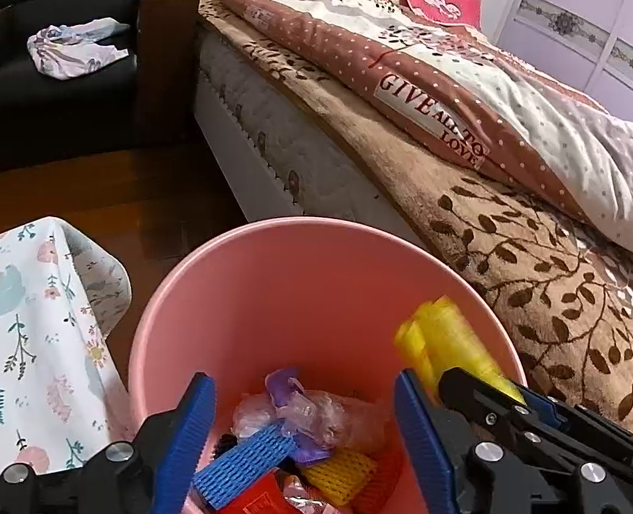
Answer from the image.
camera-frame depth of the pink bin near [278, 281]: Approximately 26.4 cm.
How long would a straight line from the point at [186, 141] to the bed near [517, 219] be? Approximately 114.7 cm.
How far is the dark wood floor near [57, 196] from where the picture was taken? Approximately 92.1 cm.
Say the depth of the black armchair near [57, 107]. Approximately 89.0 cm.
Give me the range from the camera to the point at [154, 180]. Approximately 106.5 cm.
